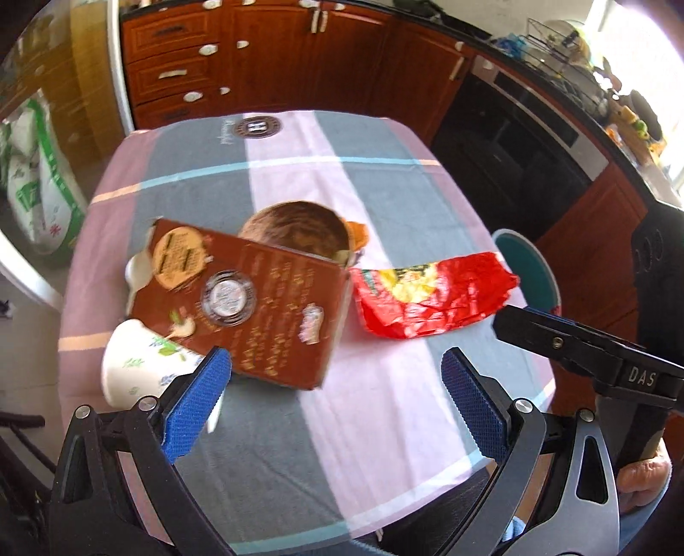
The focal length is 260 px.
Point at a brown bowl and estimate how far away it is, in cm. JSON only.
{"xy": [295, 228], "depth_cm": 26.3}
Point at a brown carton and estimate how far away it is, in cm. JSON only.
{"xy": [243, 299], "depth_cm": 19.2}
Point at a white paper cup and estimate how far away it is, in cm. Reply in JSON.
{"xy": [141, 367], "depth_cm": 12.8}
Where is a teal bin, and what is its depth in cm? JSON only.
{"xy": [530, 273], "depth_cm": 49.7}
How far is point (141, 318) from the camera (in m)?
0.178
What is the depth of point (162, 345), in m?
0.147
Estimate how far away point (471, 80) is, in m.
0.671
